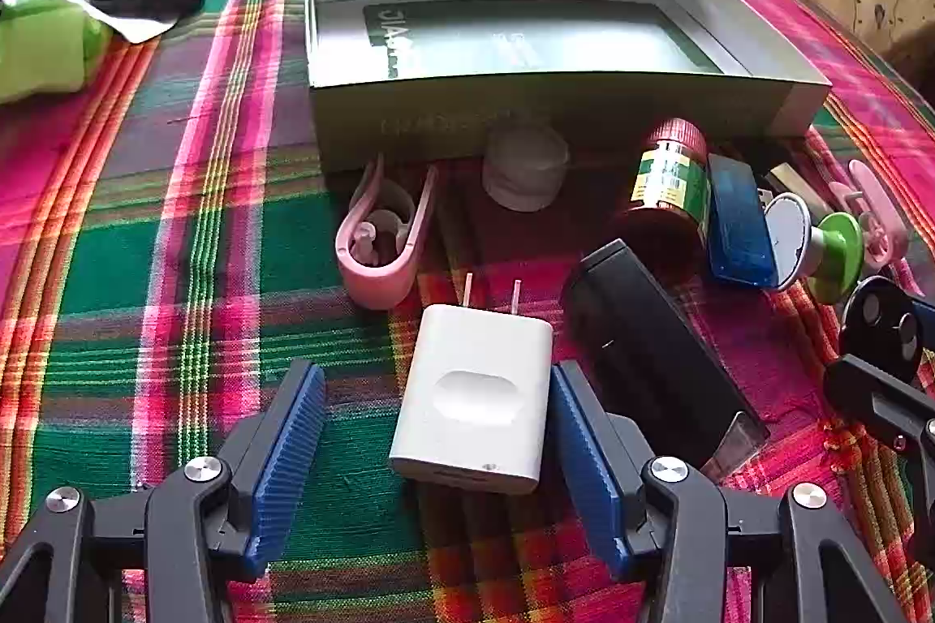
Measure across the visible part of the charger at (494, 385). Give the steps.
Physical size ≈ 3.1 cm
Edges: (409, 372), (547, 394)
Size in pixels = √((547 - 409)² + (394 - 372)²) = 140 px
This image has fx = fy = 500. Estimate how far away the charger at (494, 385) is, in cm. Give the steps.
Depth = focal length × physical size / size in pixels = 500 × 3.1 / 140 = 11.1 cm
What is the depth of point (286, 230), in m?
0.155
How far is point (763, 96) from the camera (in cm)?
17.4
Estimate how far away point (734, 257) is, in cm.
13.7
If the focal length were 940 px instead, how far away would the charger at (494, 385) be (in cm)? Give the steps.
Depth = focal length × physical size / size in pixels = 940 × 3.1 / 140 = 20.8 cm
